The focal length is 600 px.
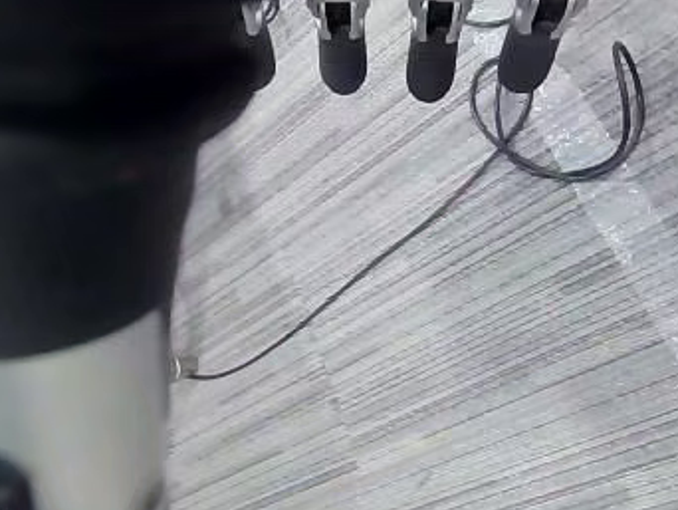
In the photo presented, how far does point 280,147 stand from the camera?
0.856 metres

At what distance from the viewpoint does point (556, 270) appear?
0.618 meters

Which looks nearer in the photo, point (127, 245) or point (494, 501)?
point (127, 245)

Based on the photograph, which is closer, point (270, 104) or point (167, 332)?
point (167, 332)

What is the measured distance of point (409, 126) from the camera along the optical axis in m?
0.729

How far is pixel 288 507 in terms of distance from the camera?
0.814 metres

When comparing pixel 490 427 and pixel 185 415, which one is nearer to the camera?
pixel 490 427

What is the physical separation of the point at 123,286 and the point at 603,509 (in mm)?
633

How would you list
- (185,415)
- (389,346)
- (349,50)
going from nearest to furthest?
1. (349,50)
2. (389,346)
3. (185,415)

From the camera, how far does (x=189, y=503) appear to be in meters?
0.926

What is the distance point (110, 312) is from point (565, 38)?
2.160ft

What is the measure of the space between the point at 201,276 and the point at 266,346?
17.4 centimetres

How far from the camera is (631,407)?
1.886ft

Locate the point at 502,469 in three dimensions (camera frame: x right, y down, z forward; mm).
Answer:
(170, 220, 645)

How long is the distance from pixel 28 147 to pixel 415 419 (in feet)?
2.275

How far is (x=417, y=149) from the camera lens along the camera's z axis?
720 mm

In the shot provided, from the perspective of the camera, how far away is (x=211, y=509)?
896 mm

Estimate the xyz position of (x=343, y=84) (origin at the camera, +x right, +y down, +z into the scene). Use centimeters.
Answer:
(0.2, -5.3, 18.2)

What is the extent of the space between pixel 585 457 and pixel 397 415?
0.211 metres

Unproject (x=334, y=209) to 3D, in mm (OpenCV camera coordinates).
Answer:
(-6, -62, 794)

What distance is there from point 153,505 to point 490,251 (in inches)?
23.96

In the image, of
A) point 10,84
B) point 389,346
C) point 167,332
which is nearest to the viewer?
point 10,84

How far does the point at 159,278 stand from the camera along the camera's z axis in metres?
0.069
